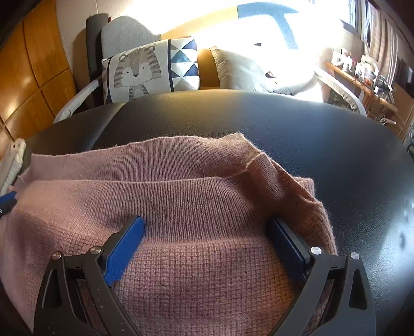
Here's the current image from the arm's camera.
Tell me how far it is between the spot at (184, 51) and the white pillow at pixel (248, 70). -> roughly 11.7 inches
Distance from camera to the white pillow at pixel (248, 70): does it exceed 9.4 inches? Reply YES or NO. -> YES
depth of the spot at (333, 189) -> roughly 5.8 inches
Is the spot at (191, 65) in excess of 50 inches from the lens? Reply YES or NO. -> NO
